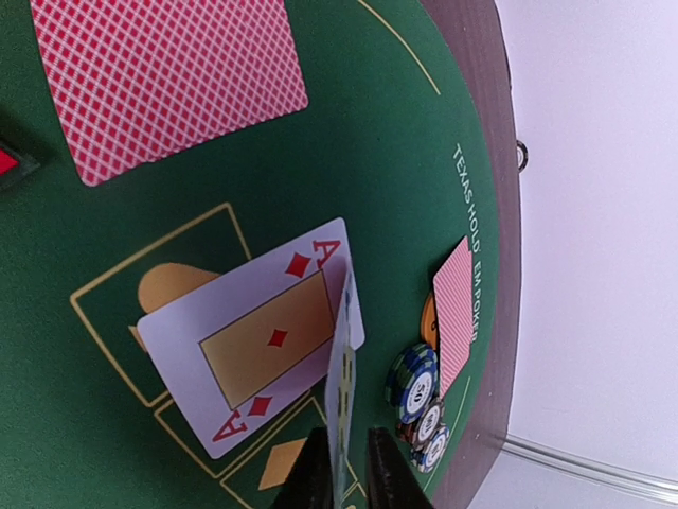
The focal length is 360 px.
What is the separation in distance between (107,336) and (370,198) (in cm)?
11.6

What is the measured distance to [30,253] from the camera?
0.064 m

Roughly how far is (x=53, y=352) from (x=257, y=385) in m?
0.073

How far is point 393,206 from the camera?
0.557 ft

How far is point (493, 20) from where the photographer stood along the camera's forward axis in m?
0.254

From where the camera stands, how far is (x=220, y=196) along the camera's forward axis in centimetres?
10.4

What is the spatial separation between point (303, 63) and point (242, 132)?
0.037m

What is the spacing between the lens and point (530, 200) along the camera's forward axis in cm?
37.6

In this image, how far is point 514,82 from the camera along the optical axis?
320 mm

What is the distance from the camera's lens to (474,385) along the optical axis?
31.3cm

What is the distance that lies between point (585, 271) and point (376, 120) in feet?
1.183

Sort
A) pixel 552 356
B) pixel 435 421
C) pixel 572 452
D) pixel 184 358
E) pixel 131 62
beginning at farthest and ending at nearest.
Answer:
pixel 572 452 > pixel 552 356 > pixel 435 421 > pixel 184 358 > pixel 131 62

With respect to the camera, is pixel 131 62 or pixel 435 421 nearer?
pixel 131 62

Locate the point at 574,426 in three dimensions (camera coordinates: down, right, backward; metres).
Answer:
(0.301, 0.398, -0.481)

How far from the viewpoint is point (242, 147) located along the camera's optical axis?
106 millimetres

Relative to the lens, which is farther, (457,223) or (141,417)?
(457,223)

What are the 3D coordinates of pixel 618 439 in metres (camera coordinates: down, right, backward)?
(0.318, 0.465, -0.428)
